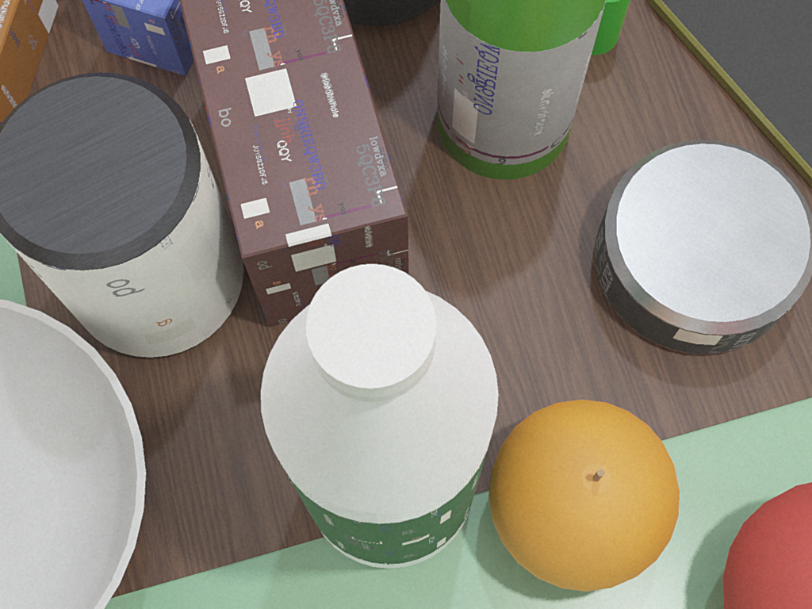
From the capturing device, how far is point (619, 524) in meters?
0.39

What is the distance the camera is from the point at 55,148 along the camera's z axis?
379 millimetres

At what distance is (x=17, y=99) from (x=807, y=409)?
1.200ft

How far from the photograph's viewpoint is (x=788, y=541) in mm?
380

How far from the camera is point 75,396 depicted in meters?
0.44

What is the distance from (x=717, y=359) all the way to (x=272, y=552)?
19.9 cm

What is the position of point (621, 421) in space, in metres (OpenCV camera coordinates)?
(0.077, 0.042, 0.402)

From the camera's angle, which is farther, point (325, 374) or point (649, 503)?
point (649, 503)

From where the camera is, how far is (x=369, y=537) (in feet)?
1.17

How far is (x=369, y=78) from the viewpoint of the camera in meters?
0.51

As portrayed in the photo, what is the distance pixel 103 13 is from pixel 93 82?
4.33 inches

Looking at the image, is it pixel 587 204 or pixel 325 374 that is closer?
pixel 325 374

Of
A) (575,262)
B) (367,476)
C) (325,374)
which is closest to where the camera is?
(325,374)

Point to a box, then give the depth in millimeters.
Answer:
[296,145], 412 millimeters

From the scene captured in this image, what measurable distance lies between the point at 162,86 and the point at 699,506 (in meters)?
0.30

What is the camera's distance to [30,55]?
505mm

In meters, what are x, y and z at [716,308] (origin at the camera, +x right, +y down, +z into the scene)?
(0.121, 0.001, 0.438)

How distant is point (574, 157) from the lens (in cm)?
49.8
